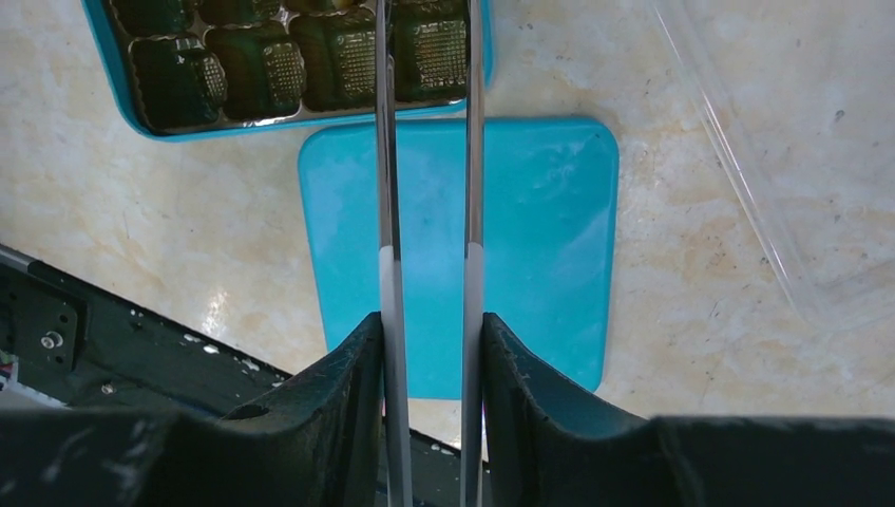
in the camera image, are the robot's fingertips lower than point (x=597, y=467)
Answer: No.
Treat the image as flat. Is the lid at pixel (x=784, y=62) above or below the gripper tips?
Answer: The lid at pixel (x=784, y=62) appears above the gripper tips in the image.
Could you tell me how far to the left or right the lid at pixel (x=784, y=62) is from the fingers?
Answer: 6.9 in right, more or less.
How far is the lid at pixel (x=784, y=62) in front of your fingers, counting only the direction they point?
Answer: Something like 5.5 in.
